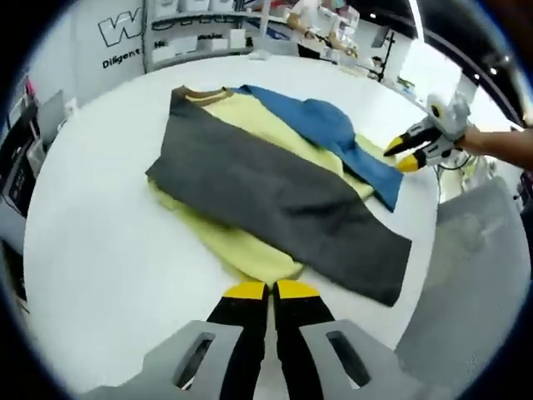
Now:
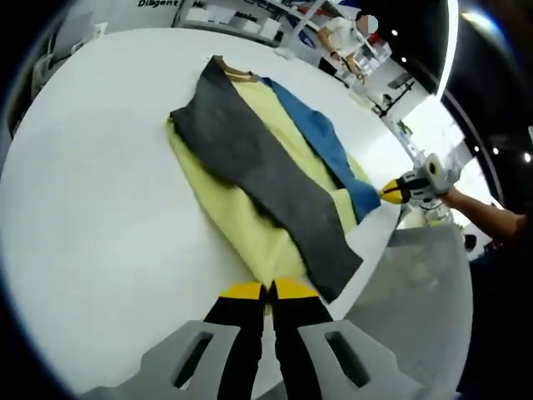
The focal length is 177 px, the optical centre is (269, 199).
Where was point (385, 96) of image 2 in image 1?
[374, 58]
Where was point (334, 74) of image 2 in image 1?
[318, 57]
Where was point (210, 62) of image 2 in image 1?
[172, 97]
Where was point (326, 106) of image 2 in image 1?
[318, 90]
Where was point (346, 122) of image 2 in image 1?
[346, 99]
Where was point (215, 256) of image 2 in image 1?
hidden
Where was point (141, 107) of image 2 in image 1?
[119, 173]
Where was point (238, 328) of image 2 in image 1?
on the gripper
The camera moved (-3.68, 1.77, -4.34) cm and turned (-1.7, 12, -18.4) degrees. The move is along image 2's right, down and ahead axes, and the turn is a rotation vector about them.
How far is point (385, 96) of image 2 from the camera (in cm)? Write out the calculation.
In image 1: (374, 58)
Lens distortion: too large to triangulate
Depth ≈ 230.2 cm
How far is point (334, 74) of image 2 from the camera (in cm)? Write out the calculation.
In image 1: (318, 57)
Lens distortion: too large to triangulate
Depth ≈ 138.0 cm
